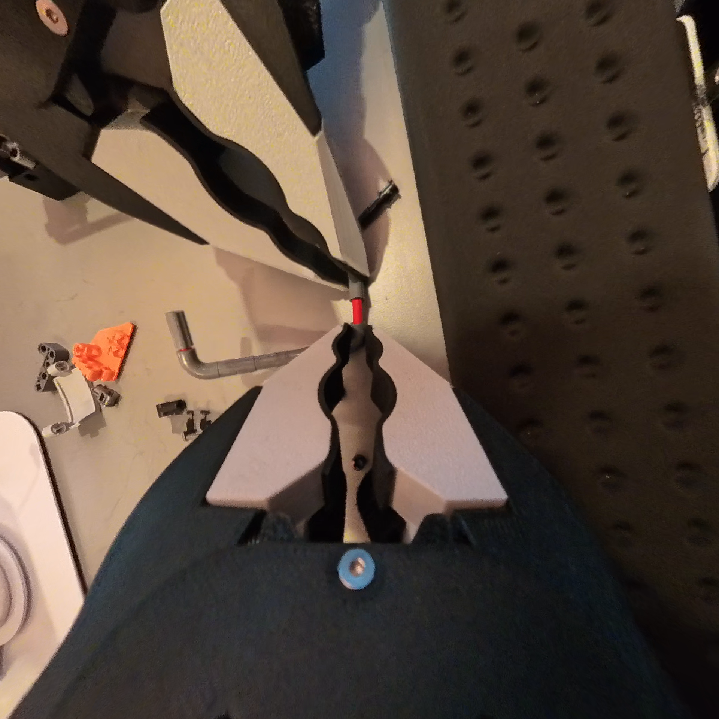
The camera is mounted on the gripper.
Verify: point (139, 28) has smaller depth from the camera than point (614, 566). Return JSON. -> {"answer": true}
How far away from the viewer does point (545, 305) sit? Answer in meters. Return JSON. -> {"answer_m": 0.119}
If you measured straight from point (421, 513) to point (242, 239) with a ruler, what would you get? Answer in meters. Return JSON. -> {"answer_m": 0.116}
